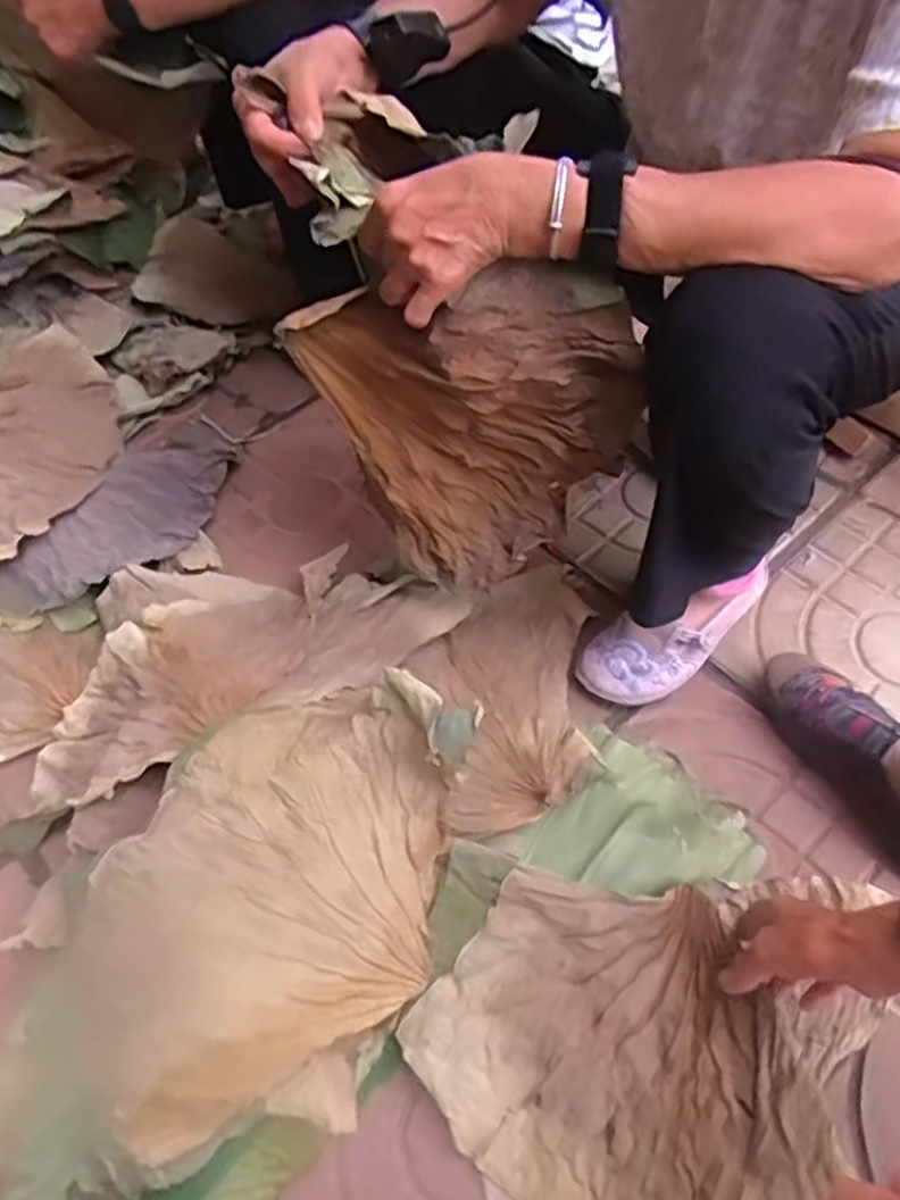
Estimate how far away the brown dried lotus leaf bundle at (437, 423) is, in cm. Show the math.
Edge pixels: (358, 288), (518, 571)
Physical size ≈ 25.8 cm
Apparent size = √((518 - 358)² + (571 - 288)²) = 325 px
Focal length ≈ 830 px
Depth = focal length · physical size / apparent size = 830 · 25.8 / 325 = 65.9 cm
